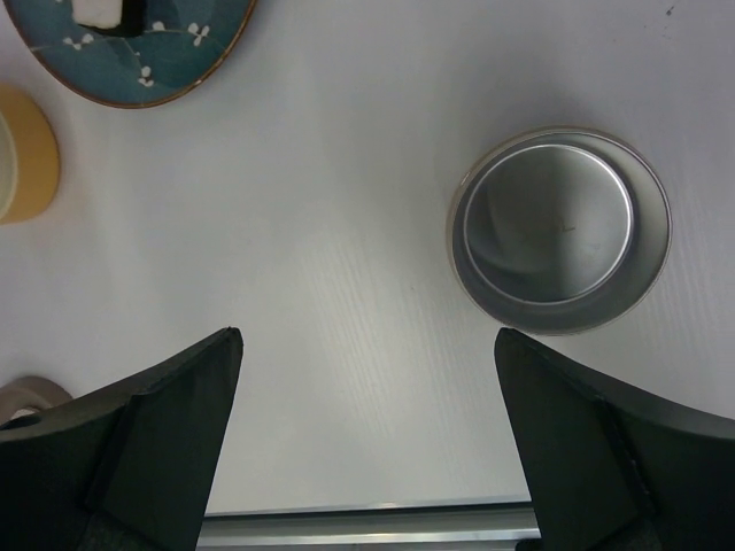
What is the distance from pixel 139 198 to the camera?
0.359 meters

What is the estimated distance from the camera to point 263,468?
0.389 meters

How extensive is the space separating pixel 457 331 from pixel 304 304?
4.53 inches

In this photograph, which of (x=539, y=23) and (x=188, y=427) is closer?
(x=188, y=427)

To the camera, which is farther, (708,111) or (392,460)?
(392,460)

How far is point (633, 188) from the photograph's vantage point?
262 mm

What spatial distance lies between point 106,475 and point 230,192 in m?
0.286

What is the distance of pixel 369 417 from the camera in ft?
1.146

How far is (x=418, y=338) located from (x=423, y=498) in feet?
0.443

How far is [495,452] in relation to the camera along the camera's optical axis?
32.8cm

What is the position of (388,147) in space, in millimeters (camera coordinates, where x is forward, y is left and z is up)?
(298, -11, 88)

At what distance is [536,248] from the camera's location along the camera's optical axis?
284 millimetres

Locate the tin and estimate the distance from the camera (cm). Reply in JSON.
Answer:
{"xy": [552, 224], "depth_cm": 27.9}

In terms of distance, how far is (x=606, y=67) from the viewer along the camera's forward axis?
0.839ft

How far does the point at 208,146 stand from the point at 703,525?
0.345 m

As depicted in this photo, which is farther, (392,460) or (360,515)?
(360,515)

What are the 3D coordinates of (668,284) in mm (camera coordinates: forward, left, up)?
(272, -181, -2)

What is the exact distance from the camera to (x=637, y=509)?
71 mm
